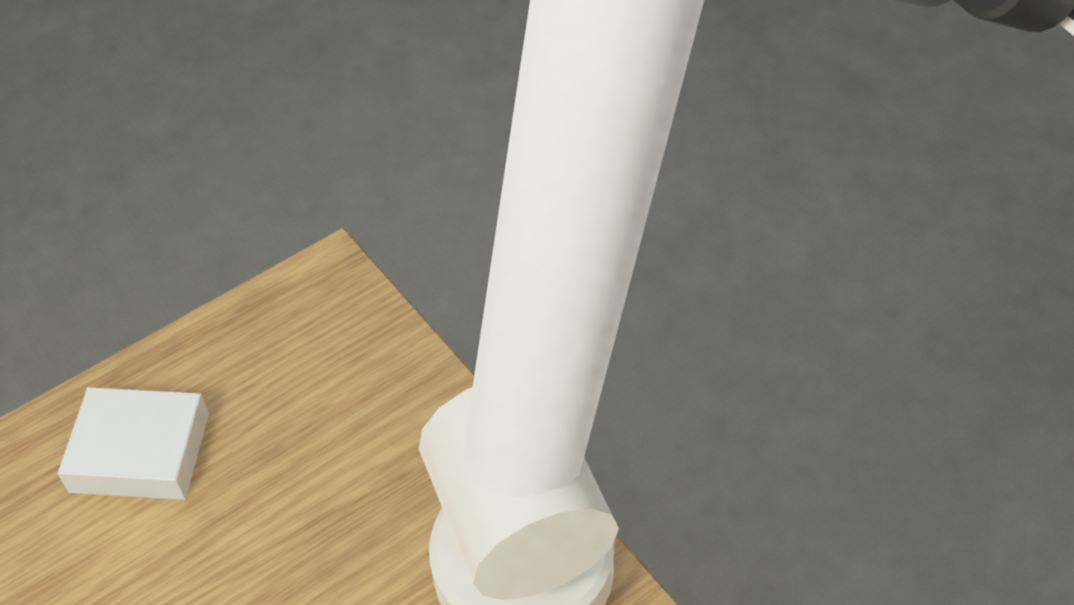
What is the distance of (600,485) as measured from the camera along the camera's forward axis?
1.61m

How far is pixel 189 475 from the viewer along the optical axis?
0.82 m

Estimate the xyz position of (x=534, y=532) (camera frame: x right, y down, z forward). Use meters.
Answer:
(-0.001, 0.110, 0.660)

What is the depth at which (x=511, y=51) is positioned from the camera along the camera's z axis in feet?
6.80

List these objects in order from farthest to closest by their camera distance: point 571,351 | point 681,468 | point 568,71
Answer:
1. point 681,468
2. point 571,351
3. point 568,71

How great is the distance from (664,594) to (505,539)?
0.15 meters

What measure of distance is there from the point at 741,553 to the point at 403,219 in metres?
0.66

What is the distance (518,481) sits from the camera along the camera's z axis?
65.1cm

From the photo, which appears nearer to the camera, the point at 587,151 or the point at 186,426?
the point at 587,151

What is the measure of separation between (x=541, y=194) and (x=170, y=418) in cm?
39.5

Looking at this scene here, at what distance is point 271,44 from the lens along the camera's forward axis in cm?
210.1

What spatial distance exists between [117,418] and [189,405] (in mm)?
43

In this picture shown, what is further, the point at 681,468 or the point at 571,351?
the point at 681,468

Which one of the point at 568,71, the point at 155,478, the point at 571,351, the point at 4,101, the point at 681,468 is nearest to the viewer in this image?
the point at 568,71

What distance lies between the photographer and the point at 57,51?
6.913ft

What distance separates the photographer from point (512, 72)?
2.04 m

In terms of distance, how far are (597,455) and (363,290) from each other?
0.77 m

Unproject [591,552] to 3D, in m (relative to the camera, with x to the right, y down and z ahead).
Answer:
(0.028, 0.127, 0.699)

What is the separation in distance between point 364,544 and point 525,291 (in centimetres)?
29.4

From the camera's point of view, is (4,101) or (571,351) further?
(4,101)

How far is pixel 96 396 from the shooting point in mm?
837

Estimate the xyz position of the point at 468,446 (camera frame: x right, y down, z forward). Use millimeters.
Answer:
(-33, 70, 668)

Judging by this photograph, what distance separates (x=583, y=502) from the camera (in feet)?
2.18
